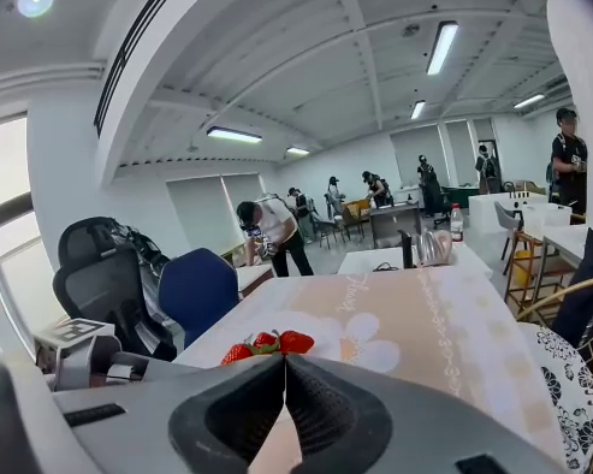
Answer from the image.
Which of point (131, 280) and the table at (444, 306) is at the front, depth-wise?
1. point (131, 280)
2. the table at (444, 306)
2.
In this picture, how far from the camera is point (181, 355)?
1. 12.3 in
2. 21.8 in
1.
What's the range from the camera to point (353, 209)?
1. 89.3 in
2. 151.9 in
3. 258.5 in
2.
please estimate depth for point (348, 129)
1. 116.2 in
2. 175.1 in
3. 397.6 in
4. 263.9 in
2.
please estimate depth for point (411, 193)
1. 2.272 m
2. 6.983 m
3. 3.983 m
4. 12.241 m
3.
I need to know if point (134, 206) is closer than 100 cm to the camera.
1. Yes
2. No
2.
